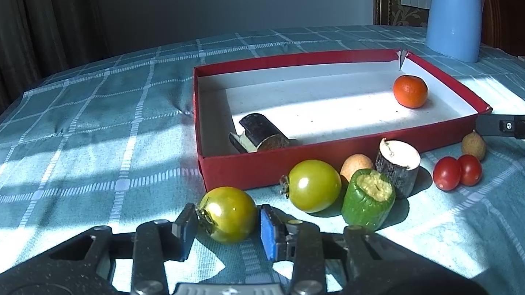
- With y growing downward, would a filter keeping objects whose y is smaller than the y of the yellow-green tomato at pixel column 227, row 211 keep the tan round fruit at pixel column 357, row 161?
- yes
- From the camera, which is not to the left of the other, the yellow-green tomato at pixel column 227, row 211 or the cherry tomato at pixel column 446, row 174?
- the cherry tomato
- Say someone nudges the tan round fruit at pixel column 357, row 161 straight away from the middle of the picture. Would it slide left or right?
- right
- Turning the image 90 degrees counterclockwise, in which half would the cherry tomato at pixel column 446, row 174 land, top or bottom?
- top
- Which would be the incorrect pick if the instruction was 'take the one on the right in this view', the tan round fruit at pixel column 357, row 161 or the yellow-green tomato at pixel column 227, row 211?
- the yellow-green tomato
